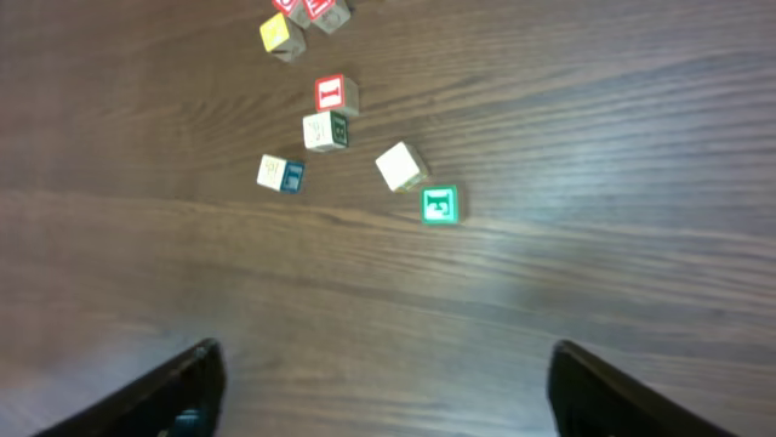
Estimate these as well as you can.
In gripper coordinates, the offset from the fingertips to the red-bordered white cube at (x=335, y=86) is 4.7 cm left, 3.1 cm up and 29.9 cm forward.
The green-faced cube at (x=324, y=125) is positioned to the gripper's left.
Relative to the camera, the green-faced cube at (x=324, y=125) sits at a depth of 35.8 cm.
